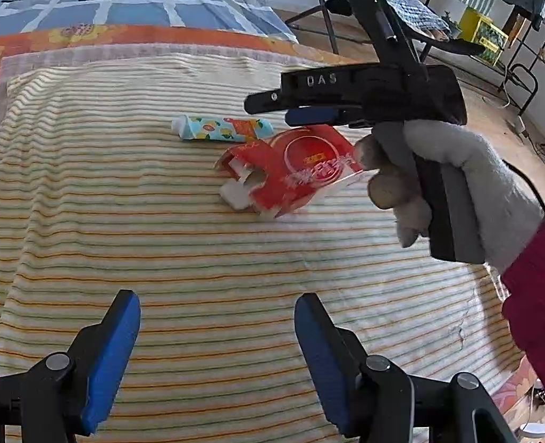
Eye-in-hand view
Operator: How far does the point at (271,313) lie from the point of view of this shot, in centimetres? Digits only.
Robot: 22.0
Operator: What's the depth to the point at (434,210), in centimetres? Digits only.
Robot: 20.3
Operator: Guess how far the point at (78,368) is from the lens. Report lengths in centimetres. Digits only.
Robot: 6.8
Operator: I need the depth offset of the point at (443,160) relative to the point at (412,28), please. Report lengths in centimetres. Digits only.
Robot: -72.9
